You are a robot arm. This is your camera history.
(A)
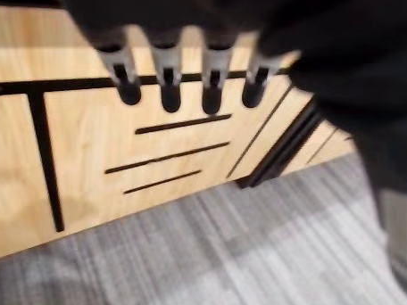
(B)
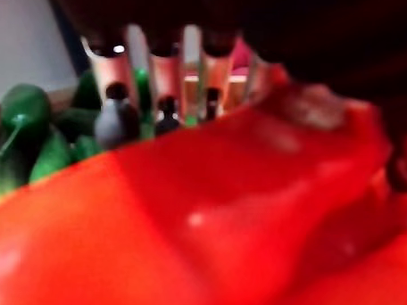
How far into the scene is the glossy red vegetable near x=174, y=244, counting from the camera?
1.9in
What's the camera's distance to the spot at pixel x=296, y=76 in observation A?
2.1in
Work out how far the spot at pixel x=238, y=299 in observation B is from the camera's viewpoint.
2.0in
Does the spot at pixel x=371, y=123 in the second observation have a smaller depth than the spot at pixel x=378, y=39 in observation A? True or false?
False
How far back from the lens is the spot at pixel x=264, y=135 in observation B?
2.5in
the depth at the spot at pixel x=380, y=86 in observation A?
1.8in
